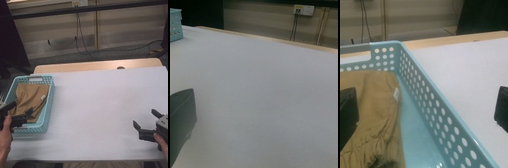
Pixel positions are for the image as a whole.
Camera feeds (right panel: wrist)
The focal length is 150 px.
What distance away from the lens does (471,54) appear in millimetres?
490

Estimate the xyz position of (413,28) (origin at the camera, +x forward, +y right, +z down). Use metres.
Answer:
(1.662, -0.115, -0.611)

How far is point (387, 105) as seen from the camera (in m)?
0.25

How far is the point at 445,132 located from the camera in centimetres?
20.5

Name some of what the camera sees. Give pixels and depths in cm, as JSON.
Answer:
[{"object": "tan cloth", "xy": [368, 92], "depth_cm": 26.9}, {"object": "light blue perforated basket", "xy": [427, 105], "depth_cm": 23.9}]

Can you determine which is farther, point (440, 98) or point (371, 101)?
point (371, 101)

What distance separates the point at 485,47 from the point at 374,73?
1.314 ft

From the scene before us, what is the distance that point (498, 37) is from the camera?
2.258 feet

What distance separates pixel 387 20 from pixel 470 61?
1253 millimetres

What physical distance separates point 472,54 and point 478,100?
0.21m

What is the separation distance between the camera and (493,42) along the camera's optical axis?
1.892ft

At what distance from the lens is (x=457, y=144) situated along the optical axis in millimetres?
185

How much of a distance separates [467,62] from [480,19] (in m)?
1.28

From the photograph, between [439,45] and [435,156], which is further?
[439,45]

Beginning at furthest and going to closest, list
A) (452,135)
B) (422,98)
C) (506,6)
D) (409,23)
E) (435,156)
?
1. (409,23)
2. (506,6)
3. (422,98)
4. (435,156)
5. (452,135)

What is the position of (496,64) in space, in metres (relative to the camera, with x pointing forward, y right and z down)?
(0.461, 0.210, -0.058)

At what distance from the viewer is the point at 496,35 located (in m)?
0.69

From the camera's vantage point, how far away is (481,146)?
0.16m
